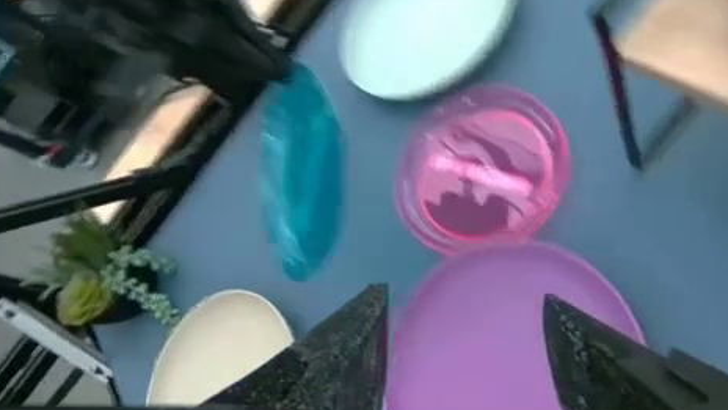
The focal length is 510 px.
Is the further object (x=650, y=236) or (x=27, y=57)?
(x=27, y=57)

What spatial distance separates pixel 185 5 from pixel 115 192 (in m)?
0.367

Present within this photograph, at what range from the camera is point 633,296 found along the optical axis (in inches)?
13.22

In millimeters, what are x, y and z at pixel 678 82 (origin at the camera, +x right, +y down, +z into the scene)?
(151, -59, 231)

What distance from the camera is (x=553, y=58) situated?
442 millimetres

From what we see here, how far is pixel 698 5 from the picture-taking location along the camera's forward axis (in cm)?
23.7

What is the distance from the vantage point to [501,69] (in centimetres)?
46.9

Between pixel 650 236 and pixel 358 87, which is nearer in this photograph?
pixel 650 236

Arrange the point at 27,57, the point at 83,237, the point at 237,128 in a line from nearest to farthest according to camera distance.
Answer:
1. the point at 83,237
2. the point at 237,128
3. the point at 27,57

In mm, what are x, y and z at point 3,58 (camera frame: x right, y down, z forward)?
(-1473, -599, 2234)

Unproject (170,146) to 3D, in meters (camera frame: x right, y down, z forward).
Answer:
(-0.258, -0.078, 0.711)

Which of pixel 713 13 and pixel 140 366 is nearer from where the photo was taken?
pixel 713 13

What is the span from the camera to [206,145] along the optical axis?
66.4 cm

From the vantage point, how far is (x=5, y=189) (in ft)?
9.634

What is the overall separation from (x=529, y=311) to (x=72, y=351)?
0.545 metres

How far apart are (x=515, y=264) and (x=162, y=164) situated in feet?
1.547

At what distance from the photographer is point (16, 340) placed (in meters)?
0.746

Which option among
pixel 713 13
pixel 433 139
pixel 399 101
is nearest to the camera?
pixel 713 13

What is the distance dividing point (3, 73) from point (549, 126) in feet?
8.509

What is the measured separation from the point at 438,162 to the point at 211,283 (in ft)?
0.971

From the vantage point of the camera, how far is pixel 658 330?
31.9cm

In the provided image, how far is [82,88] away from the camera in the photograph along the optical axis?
2660 millimetres

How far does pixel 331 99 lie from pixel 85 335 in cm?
43.3
